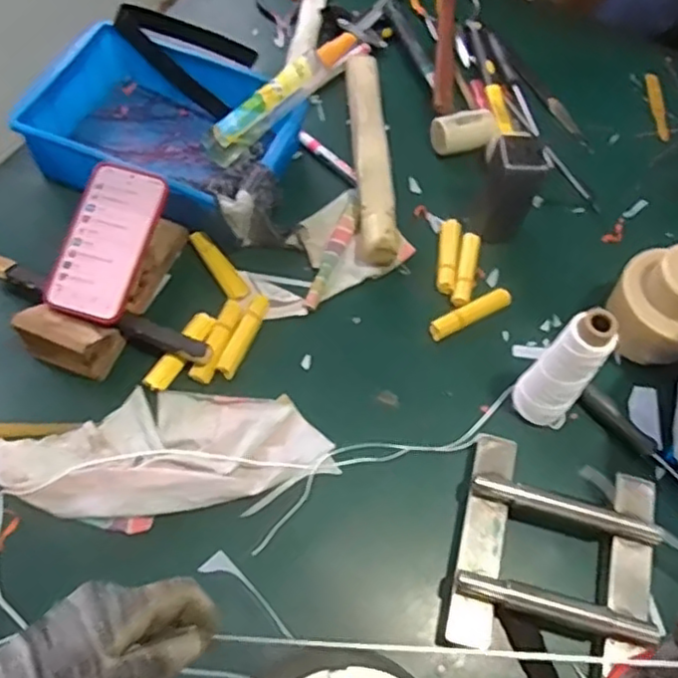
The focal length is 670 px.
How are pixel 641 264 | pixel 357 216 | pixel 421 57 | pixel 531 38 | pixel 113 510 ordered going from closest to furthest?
pixel 113 510, pixel 641 264, pixel 357 216, pixel 421 57, pixel 531 38

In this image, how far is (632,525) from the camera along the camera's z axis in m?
0.616

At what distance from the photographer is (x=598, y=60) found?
1259 mm

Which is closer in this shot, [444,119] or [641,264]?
[641,264]

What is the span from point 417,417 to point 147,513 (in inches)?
11.11

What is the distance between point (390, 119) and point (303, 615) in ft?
2.067

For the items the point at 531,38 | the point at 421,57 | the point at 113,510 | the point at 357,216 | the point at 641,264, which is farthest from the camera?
the point at 531,38

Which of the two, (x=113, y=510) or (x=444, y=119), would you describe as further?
(x=444, y=119)

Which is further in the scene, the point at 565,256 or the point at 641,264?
the point at 565,256

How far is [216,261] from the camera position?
2.455ft

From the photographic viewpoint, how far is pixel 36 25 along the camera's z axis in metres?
1.517

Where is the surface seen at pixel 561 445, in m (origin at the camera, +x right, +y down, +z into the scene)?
(0.229, 0.110, 0.687)

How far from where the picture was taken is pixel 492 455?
0.657 meters

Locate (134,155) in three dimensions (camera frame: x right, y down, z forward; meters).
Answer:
(-0.249, -0.224, 0.820)

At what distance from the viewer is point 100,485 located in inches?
24.24

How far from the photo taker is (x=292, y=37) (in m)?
0.940

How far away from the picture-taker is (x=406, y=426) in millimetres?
694

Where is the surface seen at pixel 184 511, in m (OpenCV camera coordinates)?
(-0.145, 0.162, 0.629)

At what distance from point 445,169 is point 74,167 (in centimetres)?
45.2

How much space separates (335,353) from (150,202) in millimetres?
249

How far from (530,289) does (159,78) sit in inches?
22.67

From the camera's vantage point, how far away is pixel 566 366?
600 millimetres

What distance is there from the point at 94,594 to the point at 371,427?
0.382m
